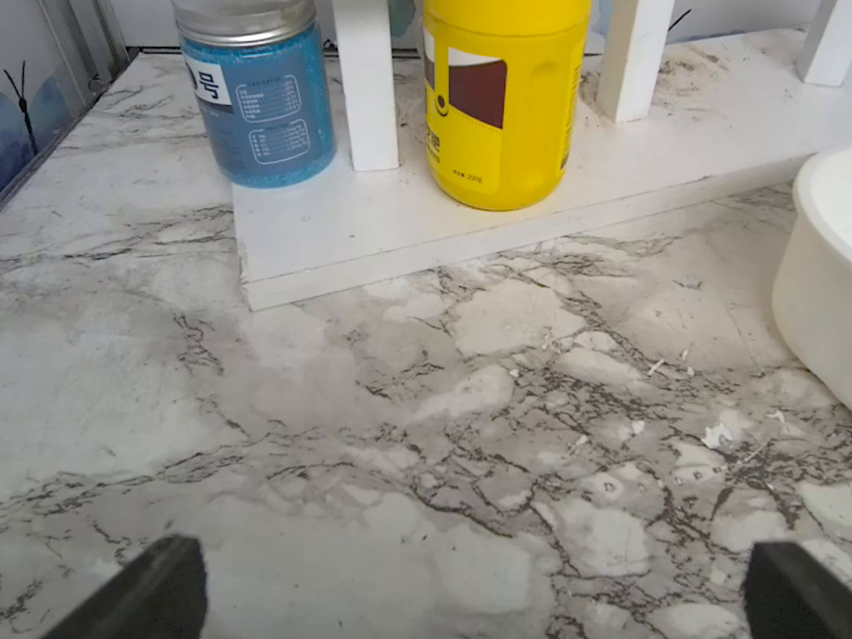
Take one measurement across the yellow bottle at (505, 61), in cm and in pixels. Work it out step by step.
Actual size ≈ 6.6 cm
Opposite edges: (425, 61), (580, 61)
Size in pixels = 580 - 425 = 155 px
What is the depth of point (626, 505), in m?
0.204
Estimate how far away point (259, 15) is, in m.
0.246
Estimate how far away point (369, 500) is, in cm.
20.1
